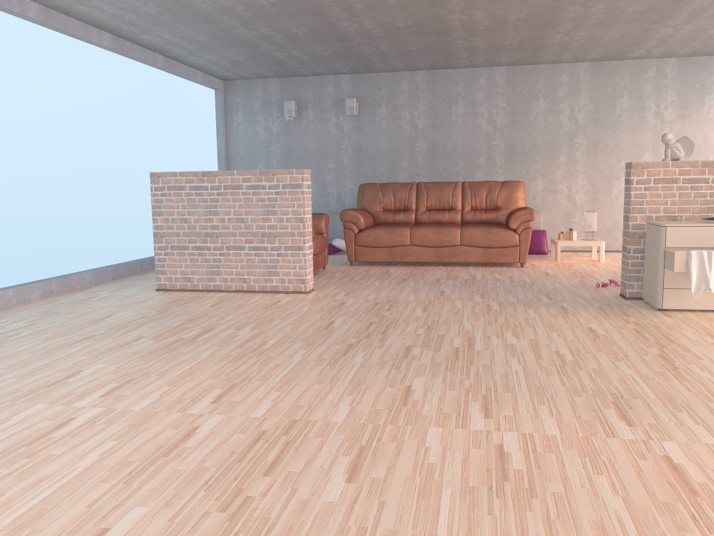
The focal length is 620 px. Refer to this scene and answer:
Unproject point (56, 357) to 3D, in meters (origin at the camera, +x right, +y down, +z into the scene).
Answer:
(-1.63, 0.49, 3.36)

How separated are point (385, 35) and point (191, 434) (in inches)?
207

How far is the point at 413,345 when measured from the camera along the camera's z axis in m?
3.50

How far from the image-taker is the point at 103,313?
180 inches

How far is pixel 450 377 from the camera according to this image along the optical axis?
2.90 meters

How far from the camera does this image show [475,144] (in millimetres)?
8409

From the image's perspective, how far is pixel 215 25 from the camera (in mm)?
5972

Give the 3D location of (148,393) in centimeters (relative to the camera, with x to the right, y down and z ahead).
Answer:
(-92, 56, 273)

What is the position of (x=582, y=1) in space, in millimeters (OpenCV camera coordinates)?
(1962, -2314, 5379)

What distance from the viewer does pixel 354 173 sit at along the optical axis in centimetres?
877

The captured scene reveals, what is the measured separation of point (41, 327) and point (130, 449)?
7.80 ft

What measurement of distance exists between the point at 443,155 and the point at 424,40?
206 cm

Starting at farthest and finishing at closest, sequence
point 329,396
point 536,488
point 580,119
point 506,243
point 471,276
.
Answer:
1. point 580,119
2. point 506,243
3. point 471,276
4. point 329,396
5. point 536,488

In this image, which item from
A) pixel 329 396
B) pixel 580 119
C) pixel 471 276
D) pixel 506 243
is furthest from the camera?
pixel 580 119

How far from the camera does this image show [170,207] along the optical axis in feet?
17.9

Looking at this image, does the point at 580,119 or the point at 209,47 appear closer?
the point at 209,47

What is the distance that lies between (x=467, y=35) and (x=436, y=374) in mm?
4682

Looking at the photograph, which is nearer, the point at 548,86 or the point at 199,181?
the point at 199,181

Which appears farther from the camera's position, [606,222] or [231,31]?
[606,222]

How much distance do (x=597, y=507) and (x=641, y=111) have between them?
24.4 ft

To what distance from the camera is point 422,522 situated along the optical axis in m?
1.65

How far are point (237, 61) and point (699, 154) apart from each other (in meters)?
5.95

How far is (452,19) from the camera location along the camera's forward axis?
5897mm
